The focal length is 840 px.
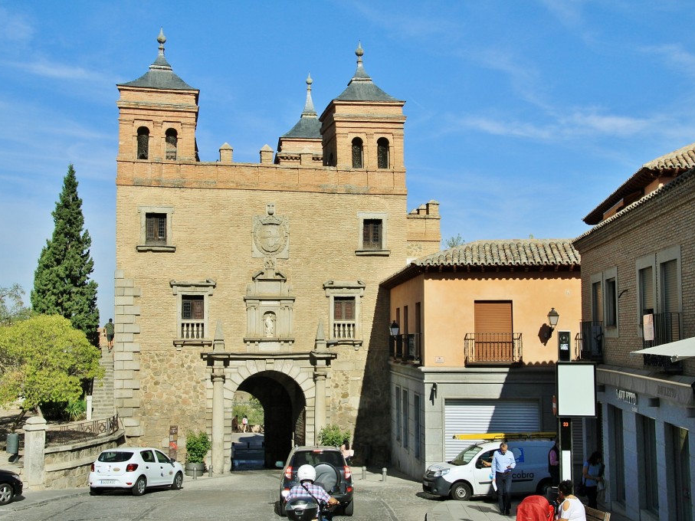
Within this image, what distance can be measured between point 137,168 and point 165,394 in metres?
8.76

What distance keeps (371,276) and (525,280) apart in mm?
8498

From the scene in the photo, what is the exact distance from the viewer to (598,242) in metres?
20.9

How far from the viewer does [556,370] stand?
1313cm

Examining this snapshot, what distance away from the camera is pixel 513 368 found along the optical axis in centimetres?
2586

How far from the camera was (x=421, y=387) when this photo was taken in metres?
26.7

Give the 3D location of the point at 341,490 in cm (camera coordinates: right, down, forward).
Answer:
(-14, 515, 1878)

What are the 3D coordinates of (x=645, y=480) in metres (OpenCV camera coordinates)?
(6.10, 4.51, 17.17)

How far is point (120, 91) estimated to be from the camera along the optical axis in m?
33.2

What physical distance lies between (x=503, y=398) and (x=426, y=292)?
406 centimetres

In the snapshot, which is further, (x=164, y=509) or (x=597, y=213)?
(x=597, y=213)

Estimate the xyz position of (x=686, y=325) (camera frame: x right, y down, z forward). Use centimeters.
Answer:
(583, 111, 1444)

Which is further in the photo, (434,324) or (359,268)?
(359,268)

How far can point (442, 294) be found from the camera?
26749mm

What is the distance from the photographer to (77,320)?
39.9m

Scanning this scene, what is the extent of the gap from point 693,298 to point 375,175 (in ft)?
68.7

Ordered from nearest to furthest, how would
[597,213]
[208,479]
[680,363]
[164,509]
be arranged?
[680,363] < [164,509] < [597,213] < [208,479]

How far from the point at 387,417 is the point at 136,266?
11469mm

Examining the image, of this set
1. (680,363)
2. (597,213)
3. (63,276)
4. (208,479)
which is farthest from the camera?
(63,276)

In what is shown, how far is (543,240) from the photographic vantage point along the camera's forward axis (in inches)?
1123

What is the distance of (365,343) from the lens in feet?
110

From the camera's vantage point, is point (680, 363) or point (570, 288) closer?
point (680, 363)

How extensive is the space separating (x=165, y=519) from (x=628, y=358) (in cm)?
1077
